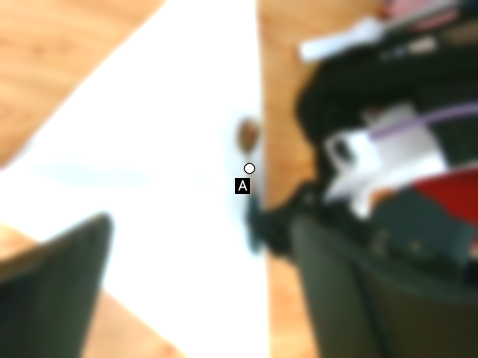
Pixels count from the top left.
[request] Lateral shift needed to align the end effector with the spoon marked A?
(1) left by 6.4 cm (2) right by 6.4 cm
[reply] (2) right by 6.4 cm
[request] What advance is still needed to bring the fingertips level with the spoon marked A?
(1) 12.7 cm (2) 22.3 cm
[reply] (2) 22.3 cm
